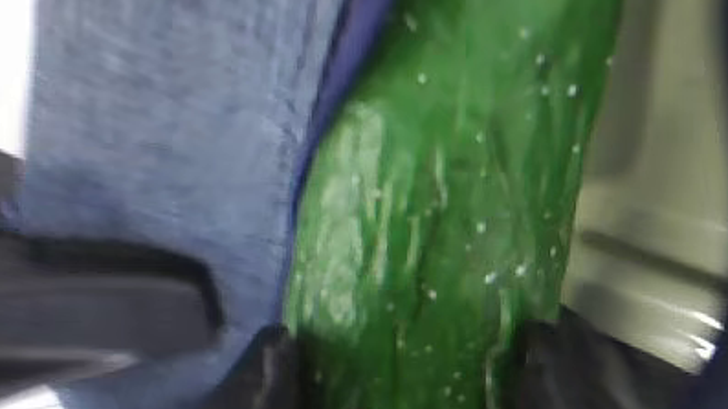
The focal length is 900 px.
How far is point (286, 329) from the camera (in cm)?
11.5
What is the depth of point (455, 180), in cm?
10.2
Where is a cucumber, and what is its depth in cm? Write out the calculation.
Location: (441, 186)
Edge pixels: (299, 209), (566, 248)
Size in pixels = sqrt((566 - 299)^2 + (248 - 209)^2) = 270 px
True size: about 3.3 cm
Depth = focal length * true size / size in pixels = 900 * 3.3 / 270 = 11.0 cm
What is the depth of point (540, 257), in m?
0.107
